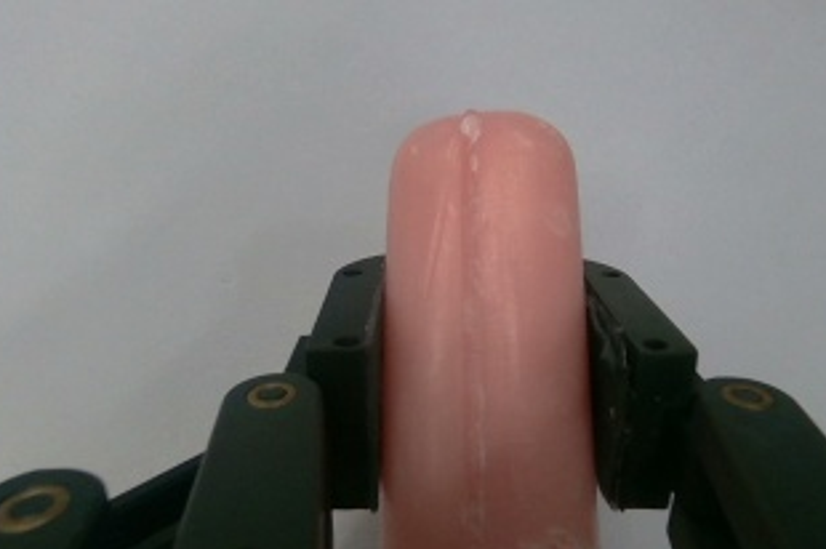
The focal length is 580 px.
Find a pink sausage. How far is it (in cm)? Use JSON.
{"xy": [488, 505], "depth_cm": 6.6}
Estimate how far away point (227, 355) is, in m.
0.130
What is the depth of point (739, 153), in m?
0.145
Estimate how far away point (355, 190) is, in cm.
14.0
